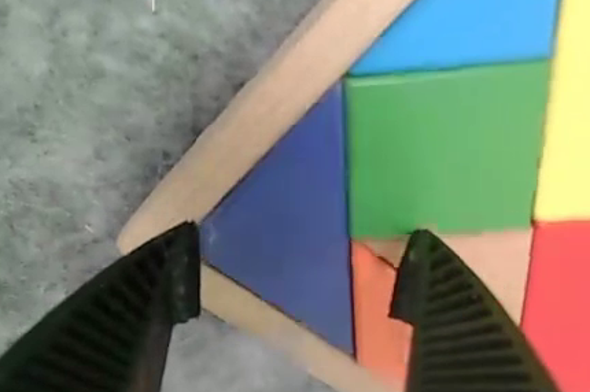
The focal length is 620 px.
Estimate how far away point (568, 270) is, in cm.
14.6
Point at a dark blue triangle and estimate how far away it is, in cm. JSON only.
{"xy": [298, 195], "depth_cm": 13.2}
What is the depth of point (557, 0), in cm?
11.5
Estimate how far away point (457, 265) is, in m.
0.113
